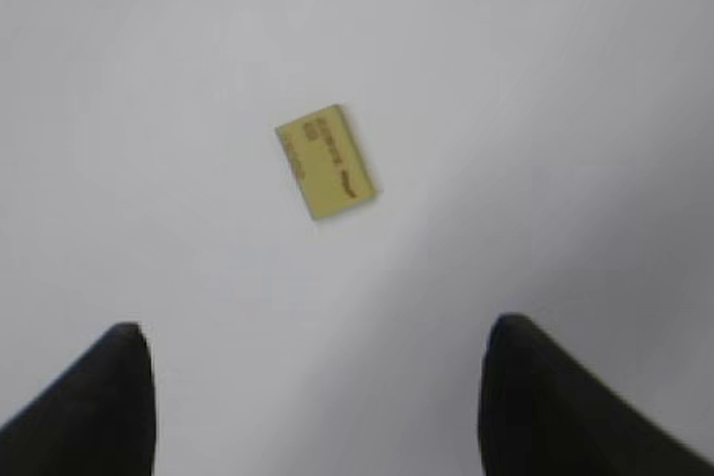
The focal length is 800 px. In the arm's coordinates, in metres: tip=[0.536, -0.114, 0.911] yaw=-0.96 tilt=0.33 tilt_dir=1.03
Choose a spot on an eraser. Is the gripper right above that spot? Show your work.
Eraser: at (324, 161)
Spot straight below the gripper: (368, 240)
Gap right in the image ≈ -0.014 m
Gap up in the image ≈ 0.026 m
Image right, in the arm's axes = (cos(yaw), sin(yaw)) = (cos(-0.96), sin(-0.96)) = (0.574, -0.819)
Image up, in the arm's axes = (-sin(yaw), cos(yaw)) = (0.819, 0.574)
Move = gap right × image right + gap up × image up = -0.014 × (0.574, -0.819) + 0.026 × (0.819, 0.574) = (0.013, 0.026) m
Target = tip + move = (0.536, -0.114) + (0.013, 0.026) = (0.549, -0.088) m
Distance to move = √(0.013² + 0.026²) = 0.029 m
Lined up (within 0.02 m)? 0.029 ≥ 0.02, so no
